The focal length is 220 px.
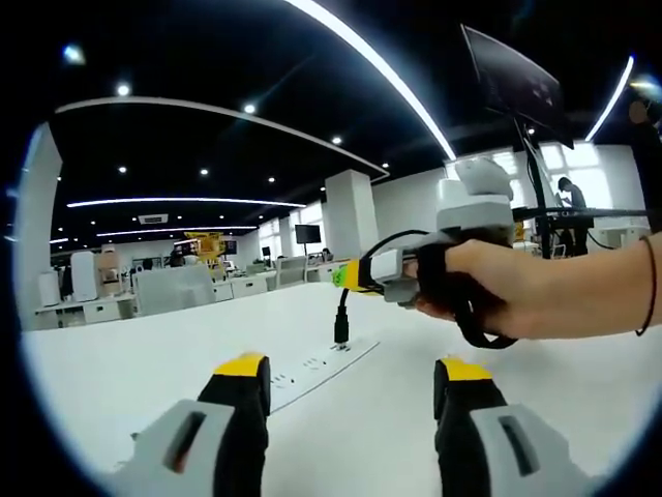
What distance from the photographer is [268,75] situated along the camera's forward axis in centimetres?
163.4

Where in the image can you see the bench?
(353, 445)

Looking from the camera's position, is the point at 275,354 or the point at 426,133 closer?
the point at 275,354

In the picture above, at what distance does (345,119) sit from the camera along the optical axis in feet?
8.995

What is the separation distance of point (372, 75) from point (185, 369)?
280.7 cm

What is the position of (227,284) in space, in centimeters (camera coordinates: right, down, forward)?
(-114.5, 27.9, 182.9)

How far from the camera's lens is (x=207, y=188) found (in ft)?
13.028

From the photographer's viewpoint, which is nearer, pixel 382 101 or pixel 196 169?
pixel 382 101

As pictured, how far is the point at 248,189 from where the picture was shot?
14.870ft

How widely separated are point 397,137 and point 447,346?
380.9 centimetres

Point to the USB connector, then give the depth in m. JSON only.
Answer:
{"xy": [340, 326], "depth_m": 0.230}

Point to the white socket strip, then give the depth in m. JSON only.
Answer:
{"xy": [310, 370], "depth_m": 0.195}

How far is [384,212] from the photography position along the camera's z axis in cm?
525.7

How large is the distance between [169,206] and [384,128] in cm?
509.1

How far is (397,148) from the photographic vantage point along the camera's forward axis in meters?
3.681

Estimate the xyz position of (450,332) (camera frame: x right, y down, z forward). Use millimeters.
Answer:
(126, 96, 236)

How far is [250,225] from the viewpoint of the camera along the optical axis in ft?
18.347

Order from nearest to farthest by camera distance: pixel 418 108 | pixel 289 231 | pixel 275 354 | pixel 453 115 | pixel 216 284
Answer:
pixel 275 354, pixel 216 284, pixel 418 108, pixel 453 115, pixel 289 231

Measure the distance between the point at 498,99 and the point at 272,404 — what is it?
0.807 metres

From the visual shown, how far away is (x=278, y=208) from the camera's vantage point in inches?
220.11
